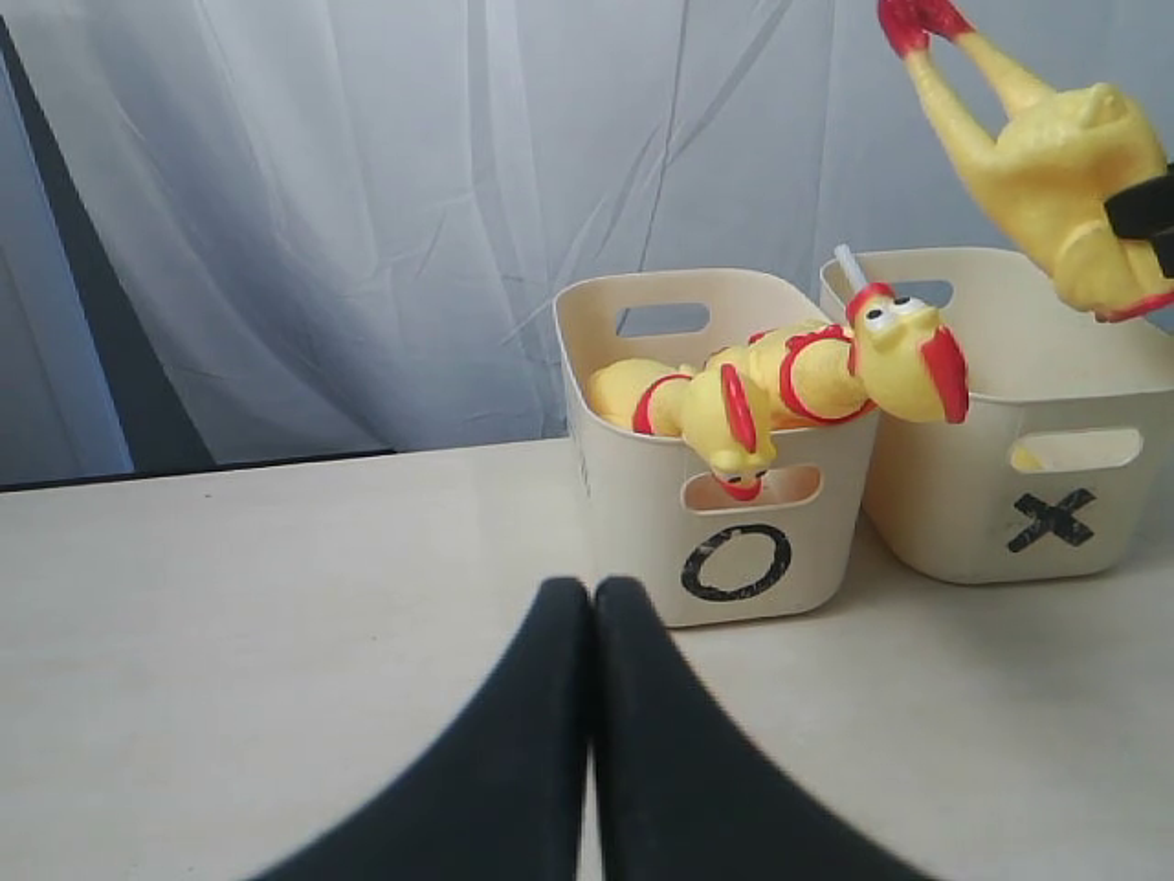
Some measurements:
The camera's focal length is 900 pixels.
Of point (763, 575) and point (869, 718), point (763, 575) is higher.
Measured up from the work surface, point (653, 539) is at 3.0in.
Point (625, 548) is 2.4in above the work surface.
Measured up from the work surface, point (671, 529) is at 3.3in.
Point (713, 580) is 1.7in above the work surface.
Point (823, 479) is 4.3in above the work surface.
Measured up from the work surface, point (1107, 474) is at 3.2in.
